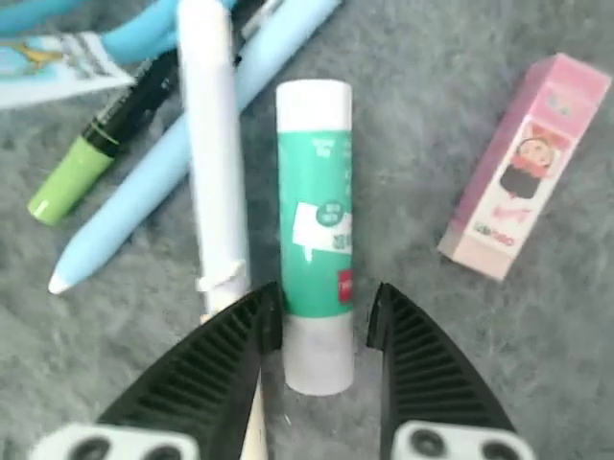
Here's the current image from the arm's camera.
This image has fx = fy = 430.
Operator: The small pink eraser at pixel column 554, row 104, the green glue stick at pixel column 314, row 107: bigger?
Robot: the green glue stick
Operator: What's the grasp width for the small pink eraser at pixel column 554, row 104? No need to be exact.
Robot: 21 mm
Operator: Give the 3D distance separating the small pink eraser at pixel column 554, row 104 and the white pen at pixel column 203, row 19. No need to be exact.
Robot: 92 mm
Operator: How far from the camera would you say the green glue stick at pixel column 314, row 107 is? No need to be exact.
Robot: 109 mm
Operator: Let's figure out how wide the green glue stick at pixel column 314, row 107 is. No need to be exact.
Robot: 20 mm
